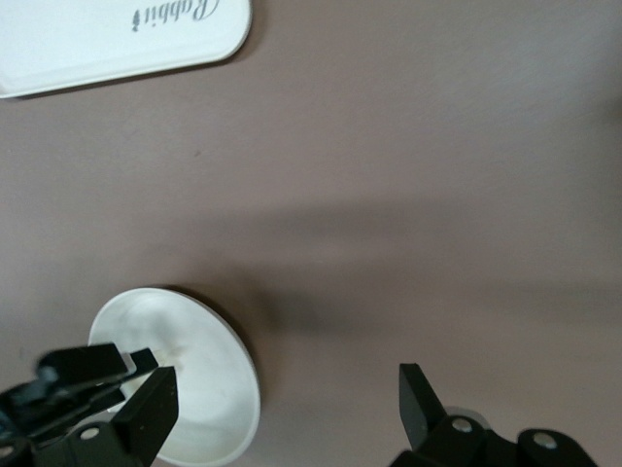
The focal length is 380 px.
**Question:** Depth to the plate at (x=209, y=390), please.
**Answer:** 0.387 m

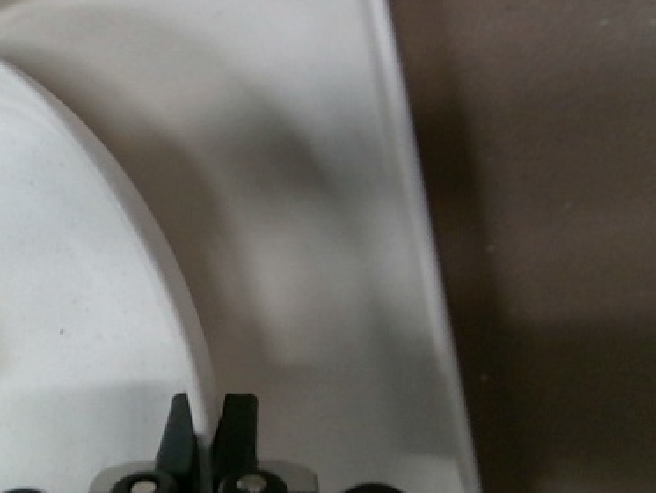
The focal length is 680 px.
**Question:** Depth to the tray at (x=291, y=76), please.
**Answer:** 0.158 m

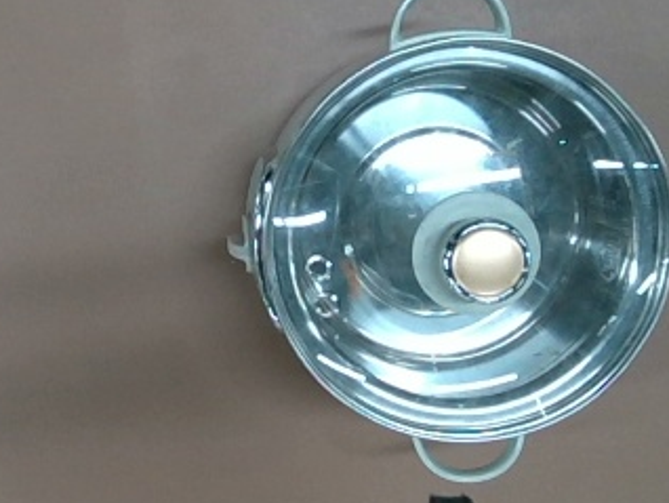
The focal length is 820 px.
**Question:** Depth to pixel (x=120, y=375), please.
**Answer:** 0.626 m

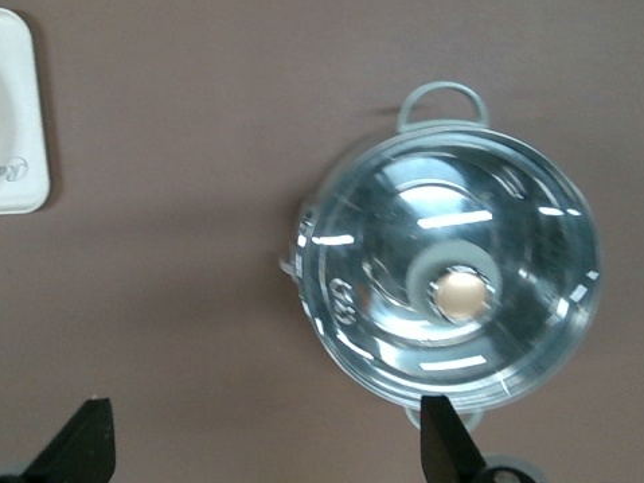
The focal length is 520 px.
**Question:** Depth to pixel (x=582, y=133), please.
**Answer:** 0.532 m

